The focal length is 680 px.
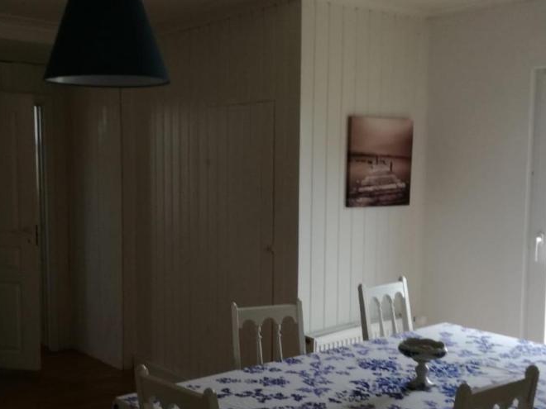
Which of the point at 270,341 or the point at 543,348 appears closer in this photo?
the point at 543,348

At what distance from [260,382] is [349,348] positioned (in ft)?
1.94

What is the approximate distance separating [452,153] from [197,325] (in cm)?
188

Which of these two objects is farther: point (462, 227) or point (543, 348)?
point (462, 227)

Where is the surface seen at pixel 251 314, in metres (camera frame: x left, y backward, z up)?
(0.09, -2.75, -0.45)

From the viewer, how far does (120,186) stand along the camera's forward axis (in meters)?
4.90

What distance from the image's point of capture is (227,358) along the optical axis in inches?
159

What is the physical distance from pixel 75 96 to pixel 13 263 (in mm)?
1399

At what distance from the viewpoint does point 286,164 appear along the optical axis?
365 cm

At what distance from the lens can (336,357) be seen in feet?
8.84

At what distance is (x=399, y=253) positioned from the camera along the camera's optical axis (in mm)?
4196

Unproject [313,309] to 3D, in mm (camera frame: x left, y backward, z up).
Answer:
(-217, -3698, -570)

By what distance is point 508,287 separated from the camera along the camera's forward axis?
12.7 ft

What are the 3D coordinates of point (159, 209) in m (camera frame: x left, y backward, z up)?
(0.77, -4.58, -0.03)

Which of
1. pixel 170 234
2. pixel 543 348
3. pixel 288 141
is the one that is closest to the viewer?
pixel 543 348

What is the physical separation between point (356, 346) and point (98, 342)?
118 inches

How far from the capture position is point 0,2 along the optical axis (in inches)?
149

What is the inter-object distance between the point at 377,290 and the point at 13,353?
9.80 ft

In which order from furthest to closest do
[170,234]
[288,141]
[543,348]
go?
[170,234], [288,141], [543,348]

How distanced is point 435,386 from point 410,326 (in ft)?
2.89

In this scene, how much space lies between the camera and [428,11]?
4100mm

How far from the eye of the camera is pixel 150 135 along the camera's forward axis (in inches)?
183
